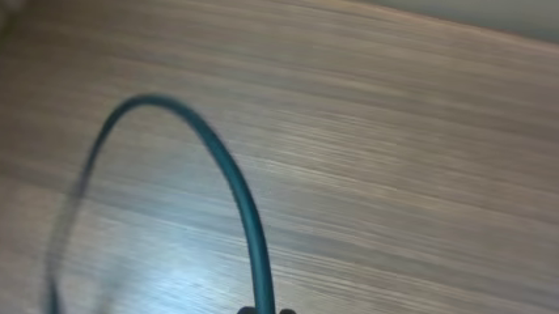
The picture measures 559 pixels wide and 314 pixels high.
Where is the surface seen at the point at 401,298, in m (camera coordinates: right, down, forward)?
(0.093, 0.108, 0.320)

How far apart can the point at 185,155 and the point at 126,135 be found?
0.061 metres

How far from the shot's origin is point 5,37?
1.471 feet

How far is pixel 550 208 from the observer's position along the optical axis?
341 millimetres

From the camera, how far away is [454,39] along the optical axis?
411mm

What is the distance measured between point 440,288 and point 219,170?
0.667ft

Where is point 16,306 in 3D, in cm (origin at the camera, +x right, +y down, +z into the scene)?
(-21.5, 12.2, 33.4)

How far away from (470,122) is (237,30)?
0.237 metres

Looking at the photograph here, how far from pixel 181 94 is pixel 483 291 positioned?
308 mm

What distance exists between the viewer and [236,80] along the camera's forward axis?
0.408 metres

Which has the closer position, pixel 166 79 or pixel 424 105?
pixel 424 105

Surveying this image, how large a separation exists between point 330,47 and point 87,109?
0.793ft

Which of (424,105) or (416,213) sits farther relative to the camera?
(424,105)

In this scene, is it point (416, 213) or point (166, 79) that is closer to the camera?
point (416, 213)

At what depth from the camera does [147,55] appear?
0.427 metres

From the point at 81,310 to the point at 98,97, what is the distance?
0.199 metres

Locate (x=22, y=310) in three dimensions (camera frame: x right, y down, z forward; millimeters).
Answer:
(-209, 125, 332)

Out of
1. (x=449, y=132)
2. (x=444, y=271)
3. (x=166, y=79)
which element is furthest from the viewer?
(x=166, y=79)

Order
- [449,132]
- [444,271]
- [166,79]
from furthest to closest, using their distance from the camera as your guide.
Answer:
[166,79], [449,132], [444,271]

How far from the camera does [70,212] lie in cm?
36.5

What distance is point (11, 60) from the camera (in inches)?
17.16

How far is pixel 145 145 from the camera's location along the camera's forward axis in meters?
0.386

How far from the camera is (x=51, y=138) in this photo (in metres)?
0.395
